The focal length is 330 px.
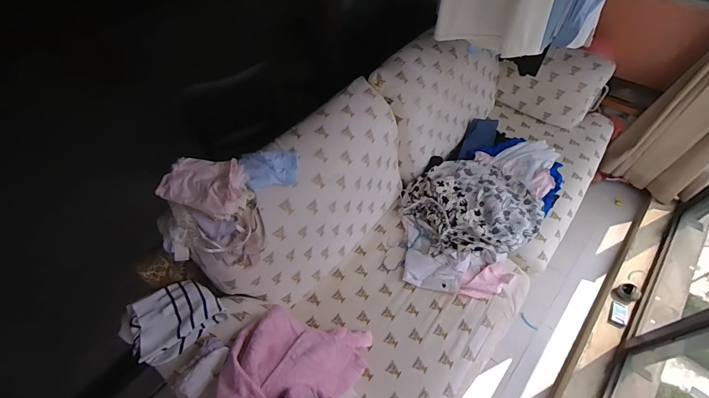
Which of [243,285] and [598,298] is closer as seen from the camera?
[243,285]

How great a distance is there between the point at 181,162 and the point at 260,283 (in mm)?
438

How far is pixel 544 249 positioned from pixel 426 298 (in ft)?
1.869

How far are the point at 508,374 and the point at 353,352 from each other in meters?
0.856

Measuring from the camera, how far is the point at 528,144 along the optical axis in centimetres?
161.7

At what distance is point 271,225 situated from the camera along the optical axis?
0.979 m

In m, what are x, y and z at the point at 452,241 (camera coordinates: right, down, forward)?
(0.388, 0.170, 1.298)

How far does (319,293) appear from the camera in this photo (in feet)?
4.055

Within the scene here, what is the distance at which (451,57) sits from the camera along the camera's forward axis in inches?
55.97

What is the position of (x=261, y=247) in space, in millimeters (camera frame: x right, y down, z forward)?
(-273, 143, 962)

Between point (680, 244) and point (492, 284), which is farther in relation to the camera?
point (680, 244)

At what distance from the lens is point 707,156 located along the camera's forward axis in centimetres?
161.5

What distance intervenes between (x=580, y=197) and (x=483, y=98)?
666 mm

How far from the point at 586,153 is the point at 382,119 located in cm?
111.5

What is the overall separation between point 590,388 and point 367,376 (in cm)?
93.4

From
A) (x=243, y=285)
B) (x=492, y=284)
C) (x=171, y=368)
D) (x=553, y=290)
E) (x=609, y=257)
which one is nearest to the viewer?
(x=171, y=368)

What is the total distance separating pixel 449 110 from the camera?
1.499 meters

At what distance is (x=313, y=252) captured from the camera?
1165 millimetres

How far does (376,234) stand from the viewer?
54.94 inches

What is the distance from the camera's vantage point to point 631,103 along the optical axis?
1.879 metres

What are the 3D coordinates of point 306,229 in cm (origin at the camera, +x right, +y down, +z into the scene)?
(-15.8, 10.1, 108.5)

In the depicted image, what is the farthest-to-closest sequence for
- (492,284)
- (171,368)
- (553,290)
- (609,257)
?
(609,257) → (553,290) → (492,284) → (171,368)

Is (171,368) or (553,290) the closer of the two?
(171,368)
